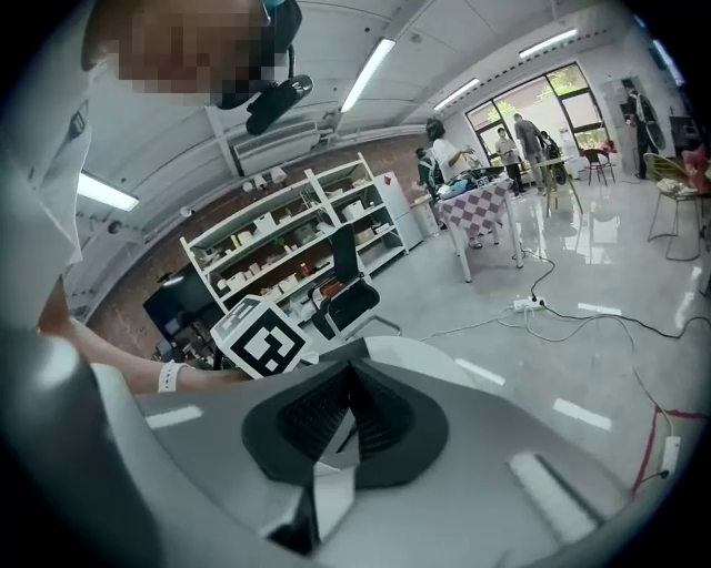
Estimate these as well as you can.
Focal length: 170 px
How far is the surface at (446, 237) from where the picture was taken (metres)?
About 2.727 m.

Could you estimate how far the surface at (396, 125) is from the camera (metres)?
About 3.184 m.

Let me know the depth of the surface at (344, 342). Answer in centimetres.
About 111.2 cm.

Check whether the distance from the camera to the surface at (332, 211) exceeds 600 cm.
No.

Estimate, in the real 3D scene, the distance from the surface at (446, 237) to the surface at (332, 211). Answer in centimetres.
About 201.8 cm.

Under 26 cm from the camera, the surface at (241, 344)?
Yes.

